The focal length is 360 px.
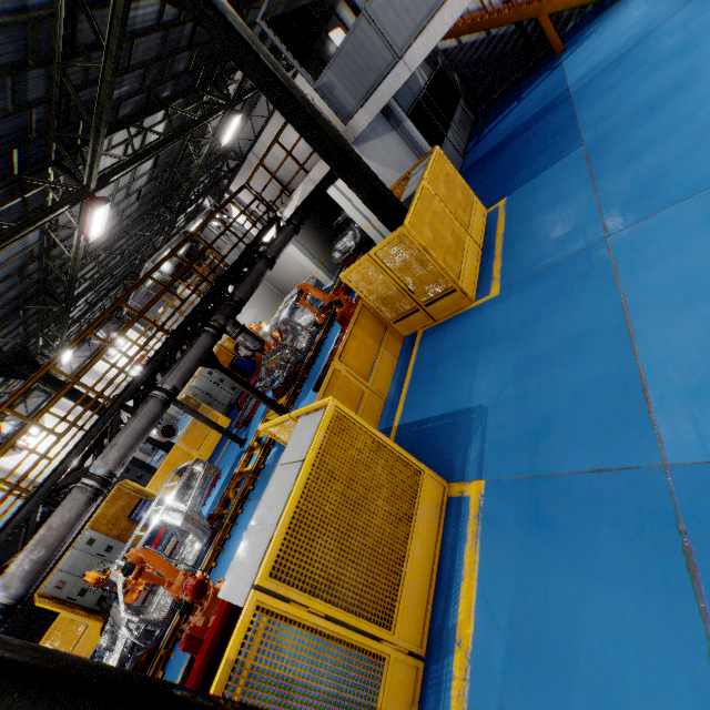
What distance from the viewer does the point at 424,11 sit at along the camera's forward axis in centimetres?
753

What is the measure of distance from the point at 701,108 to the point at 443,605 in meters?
8.80

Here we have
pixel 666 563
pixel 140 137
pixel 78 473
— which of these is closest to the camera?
pixel 666 563

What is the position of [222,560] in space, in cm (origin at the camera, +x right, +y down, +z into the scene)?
(-324, 503, 868)

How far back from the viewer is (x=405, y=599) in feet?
13.1

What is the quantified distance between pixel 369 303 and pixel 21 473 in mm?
27883

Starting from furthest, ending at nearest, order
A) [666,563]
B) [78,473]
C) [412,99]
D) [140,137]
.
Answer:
[412,99] → [140,137] → [78,473] → [666,563]

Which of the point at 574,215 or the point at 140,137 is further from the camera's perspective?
the point at 140,137

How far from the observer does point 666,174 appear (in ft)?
18.6

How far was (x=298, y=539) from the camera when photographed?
358 centimetres

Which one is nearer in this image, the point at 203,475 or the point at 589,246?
the point at 589,246

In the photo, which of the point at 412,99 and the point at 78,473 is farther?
the point at 412,99

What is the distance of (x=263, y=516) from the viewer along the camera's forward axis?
379 centimetres

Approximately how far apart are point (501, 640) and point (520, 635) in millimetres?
205

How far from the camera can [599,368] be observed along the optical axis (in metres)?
4.45

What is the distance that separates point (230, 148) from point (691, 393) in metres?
27.2

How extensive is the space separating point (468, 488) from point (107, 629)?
9.35 m

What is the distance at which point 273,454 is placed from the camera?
10.4 metres

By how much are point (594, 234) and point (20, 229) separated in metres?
12.1

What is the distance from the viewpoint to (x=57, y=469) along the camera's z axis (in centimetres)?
657

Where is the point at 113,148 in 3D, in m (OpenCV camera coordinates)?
(-7.73, -6.63, 11.38)

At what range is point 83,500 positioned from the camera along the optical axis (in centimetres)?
624

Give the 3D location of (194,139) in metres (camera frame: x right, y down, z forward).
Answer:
(-7.72, -10.39, 17.09)
